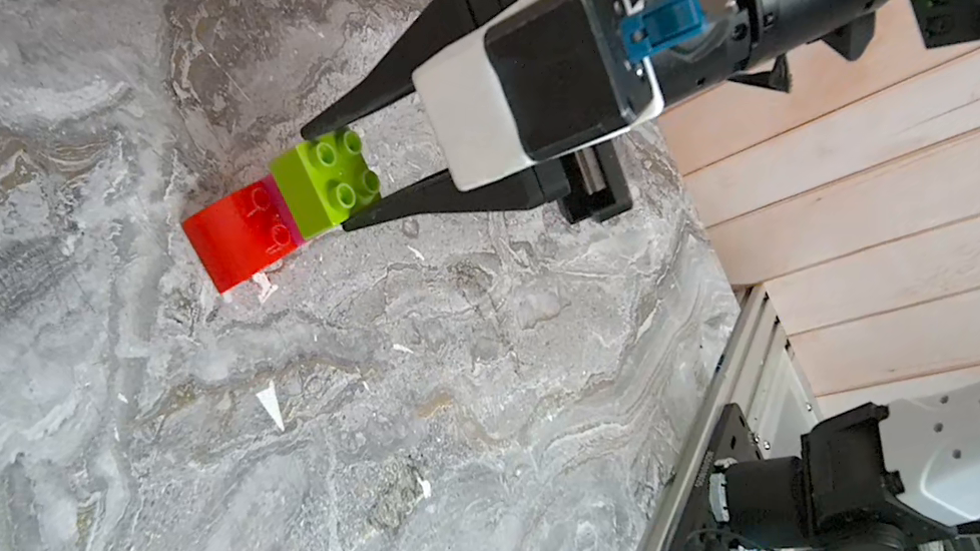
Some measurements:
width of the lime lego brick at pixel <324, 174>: 33 mm
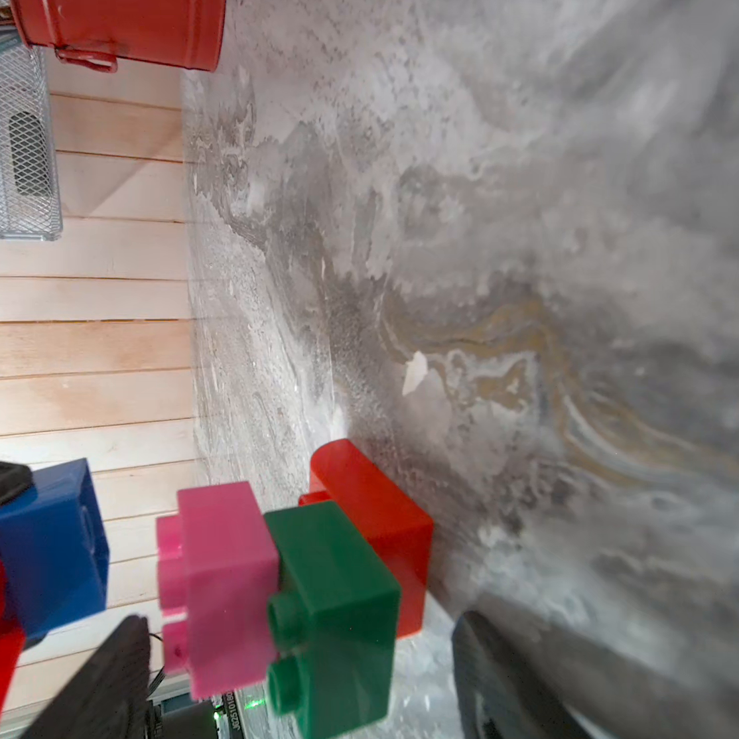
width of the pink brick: 24 mm
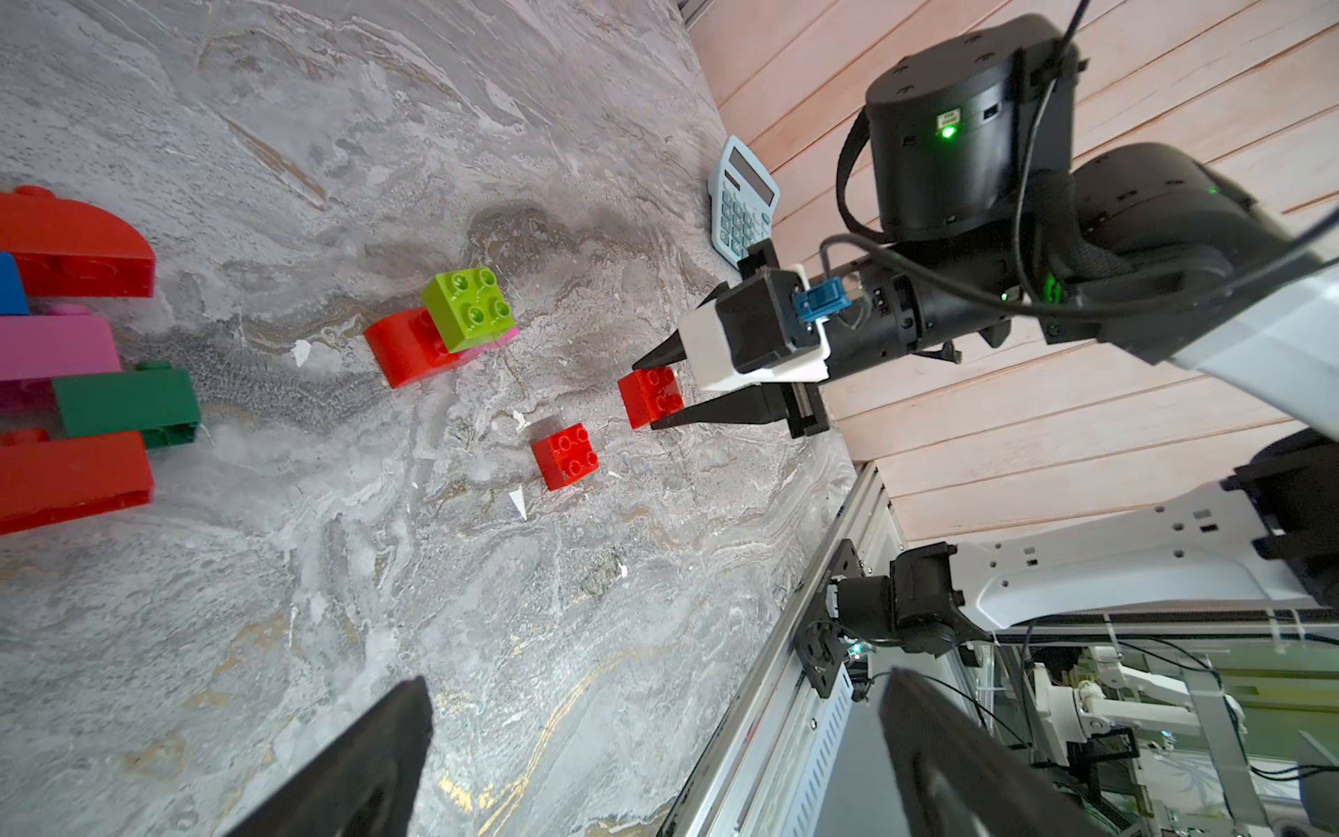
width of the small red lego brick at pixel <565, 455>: 34 mm
